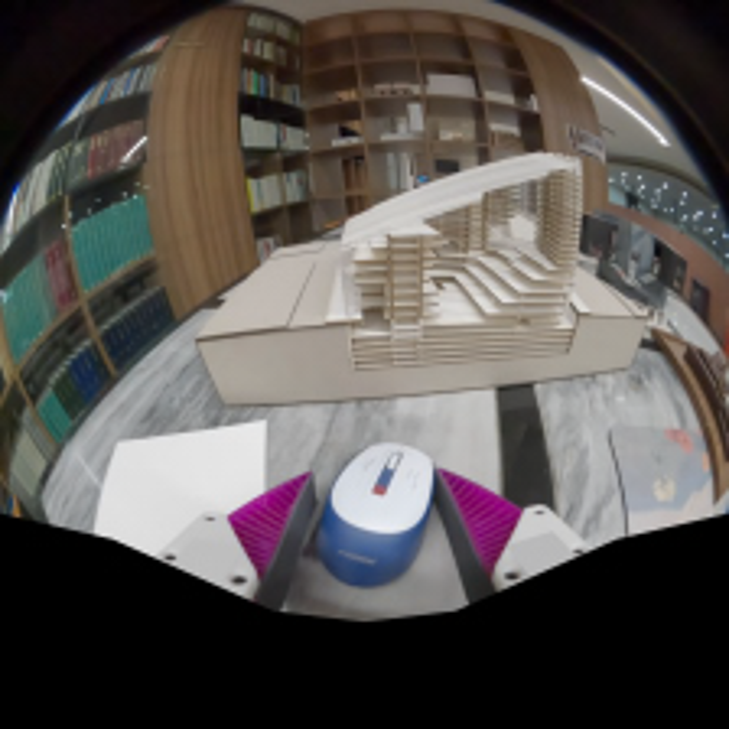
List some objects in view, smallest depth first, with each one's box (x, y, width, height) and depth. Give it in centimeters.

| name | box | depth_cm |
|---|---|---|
| white paper sheet | [94, 420, 173, 137] | 19.0 |
| white architectural model | [199, 153, 449, 251] | 28.7 |
| wooden bookshelf | [241, 7, 88, 240] | 205.5 |

